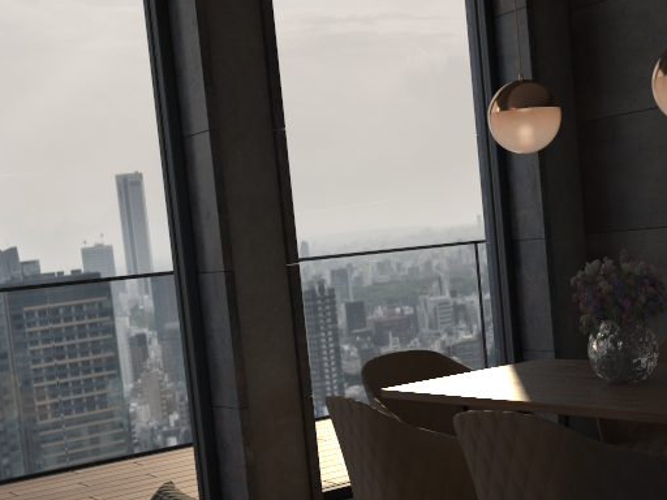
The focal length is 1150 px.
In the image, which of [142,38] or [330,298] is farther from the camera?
[330,298]

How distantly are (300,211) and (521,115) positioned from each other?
6.68ft

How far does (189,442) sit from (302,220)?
1191mm

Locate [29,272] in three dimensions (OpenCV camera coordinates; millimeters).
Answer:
(-1250, 99, 4828)

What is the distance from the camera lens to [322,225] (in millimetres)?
5636

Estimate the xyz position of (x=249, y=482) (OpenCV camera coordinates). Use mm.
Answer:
(-368, 1019, 5001)

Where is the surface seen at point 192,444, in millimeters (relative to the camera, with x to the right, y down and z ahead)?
(-638, 881, 5188)

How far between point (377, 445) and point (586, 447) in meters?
0.74

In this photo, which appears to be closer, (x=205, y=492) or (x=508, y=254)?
(x=205, y=492)

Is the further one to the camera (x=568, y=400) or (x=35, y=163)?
(x=35, y=163)

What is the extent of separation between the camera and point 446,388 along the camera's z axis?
3747 millimetres

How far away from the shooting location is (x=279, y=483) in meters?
5.11

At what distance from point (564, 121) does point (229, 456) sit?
2588 mm

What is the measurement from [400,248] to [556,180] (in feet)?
3.16

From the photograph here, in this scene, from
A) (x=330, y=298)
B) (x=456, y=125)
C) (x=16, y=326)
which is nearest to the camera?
(x=16, y=326)

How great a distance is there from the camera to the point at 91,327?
496cm

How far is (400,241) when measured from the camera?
5892 millimetres

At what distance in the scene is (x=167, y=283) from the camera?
5169mm

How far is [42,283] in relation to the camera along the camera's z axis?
485cm

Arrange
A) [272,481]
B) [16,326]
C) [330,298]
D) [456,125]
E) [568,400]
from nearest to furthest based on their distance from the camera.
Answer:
1. [568,400]
2. [16,326]
3. [272,481]
4. [330,298]
5. [456,125]

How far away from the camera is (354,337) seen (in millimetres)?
5709

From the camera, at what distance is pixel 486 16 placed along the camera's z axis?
245 inches

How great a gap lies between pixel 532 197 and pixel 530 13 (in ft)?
3.11
